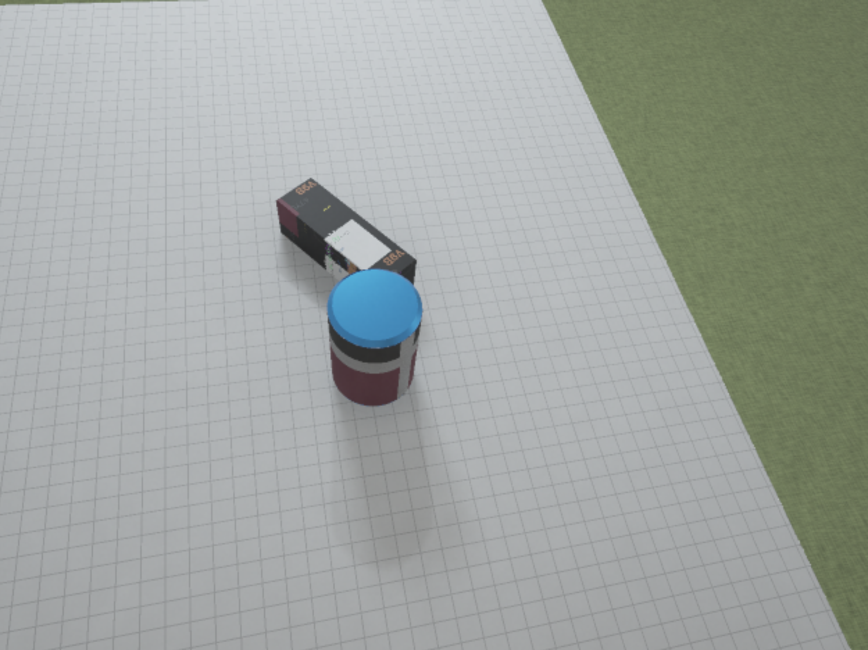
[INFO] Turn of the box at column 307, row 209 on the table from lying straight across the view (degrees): 42 deg
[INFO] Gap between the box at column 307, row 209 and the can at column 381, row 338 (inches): 0.9 in
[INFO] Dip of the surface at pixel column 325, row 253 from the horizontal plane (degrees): 90 deg
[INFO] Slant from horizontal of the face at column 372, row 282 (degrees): 0 deg
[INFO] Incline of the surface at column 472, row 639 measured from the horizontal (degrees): 0 deg
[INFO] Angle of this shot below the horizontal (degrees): 57 deg
